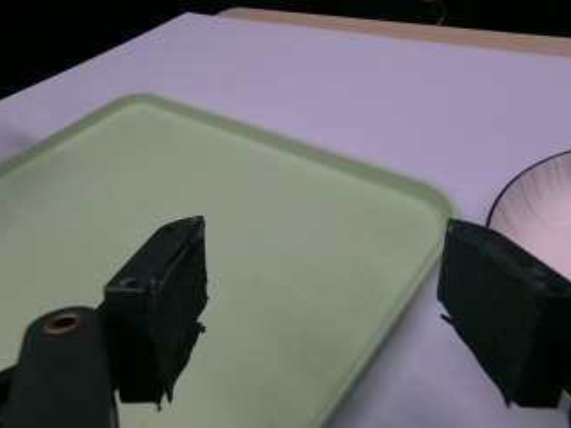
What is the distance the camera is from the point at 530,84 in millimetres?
324

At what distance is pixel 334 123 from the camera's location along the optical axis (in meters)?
0.34

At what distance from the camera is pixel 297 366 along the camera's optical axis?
0.19 meters

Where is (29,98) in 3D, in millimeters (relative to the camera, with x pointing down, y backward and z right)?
(-151, -504, -336)

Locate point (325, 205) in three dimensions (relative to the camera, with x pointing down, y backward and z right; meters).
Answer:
(-0.005, -0.261, 0.027)

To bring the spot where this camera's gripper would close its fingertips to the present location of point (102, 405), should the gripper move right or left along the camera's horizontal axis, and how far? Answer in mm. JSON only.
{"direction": "left", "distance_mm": 31}

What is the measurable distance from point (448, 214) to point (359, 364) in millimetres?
107

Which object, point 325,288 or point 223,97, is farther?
point 223,97

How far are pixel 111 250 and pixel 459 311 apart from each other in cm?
24.3

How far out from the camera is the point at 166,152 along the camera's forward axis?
34.8 centimetres

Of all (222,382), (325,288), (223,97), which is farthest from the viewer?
(223,97)

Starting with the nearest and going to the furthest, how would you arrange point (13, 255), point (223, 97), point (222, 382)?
point (222, 382) → point (13, 255) → point (223, 97)

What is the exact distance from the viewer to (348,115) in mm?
340

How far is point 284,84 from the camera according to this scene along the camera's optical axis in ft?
1.32

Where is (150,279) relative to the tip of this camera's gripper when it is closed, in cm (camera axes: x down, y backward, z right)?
(0.5, 4.3, -3.3)

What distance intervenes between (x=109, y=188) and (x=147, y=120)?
0.10 m

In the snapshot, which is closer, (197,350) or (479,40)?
(197,350)

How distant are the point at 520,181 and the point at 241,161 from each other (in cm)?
19.6

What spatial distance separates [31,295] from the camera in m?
0.26

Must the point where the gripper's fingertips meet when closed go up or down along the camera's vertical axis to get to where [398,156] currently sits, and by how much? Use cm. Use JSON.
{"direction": "up", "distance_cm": 5.0}

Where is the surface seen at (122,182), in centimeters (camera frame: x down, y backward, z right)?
(-2.6, -32.7, -13.8)

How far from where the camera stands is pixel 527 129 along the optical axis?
0.28 meters

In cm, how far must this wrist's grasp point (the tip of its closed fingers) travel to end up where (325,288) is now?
11.0

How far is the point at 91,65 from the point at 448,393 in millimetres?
600

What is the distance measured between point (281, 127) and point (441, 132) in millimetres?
134

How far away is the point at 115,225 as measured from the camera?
290 mm

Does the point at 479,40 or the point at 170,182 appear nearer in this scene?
the point at 170,182
